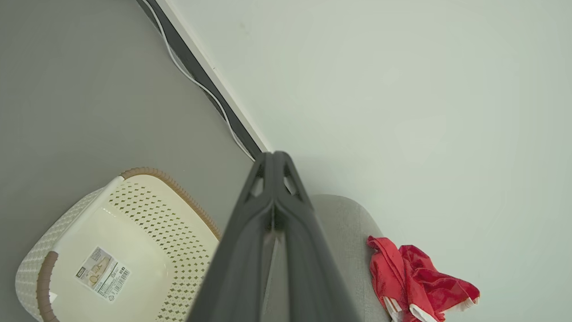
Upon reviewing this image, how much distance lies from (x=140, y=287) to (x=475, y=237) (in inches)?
38.15

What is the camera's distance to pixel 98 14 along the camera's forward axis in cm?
45.9

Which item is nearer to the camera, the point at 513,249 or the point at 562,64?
the point at 562,64

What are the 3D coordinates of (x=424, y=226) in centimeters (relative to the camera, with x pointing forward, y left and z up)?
(94.3, -44.4, -21.1)

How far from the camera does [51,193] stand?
35.6cm

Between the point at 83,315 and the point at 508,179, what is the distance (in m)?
0.93

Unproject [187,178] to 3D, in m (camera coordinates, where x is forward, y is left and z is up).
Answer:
(0.587, 0.210, -0.038)

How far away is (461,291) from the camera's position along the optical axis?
512mm

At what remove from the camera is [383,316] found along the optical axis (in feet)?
1.78

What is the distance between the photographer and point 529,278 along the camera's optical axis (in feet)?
3.41

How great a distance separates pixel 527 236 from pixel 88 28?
1238 mm

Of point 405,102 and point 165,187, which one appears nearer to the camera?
point 165,187

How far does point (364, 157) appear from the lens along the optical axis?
0.77 m

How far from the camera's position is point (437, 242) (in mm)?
996

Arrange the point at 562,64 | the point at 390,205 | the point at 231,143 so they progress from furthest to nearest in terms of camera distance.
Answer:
the point at 390,205, the point at 231,143, the point at 562,64

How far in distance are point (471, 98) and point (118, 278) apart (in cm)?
74.1

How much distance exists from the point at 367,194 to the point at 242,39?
57.7 centimetres

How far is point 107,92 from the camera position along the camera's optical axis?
0.46 meters

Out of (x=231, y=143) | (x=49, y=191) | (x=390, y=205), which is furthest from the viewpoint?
(x=390, y=205)

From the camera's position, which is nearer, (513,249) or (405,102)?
(405,102)

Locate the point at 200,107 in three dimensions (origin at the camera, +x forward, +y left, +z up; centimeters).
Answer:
(66.5, 20.9, 13.2)

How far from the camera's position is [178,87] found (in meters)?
0.61

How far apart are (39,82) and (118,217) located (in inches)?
9.09
